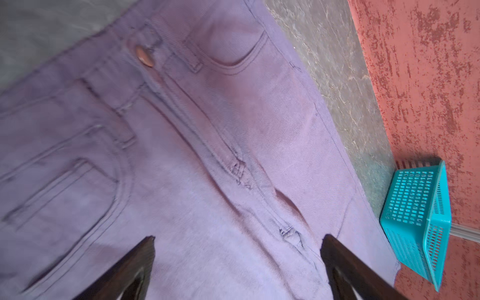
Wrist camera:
<question>aligned with the trousers @ (x=187, y=147) within 0.96 inches? Yes or no?</question>
<answer>No.</answer>
<question>Guess how far the trousers @ (x=187, y=147) is from the lens. Answer in inches. Number only.</question>
<answer>7.2</answer>
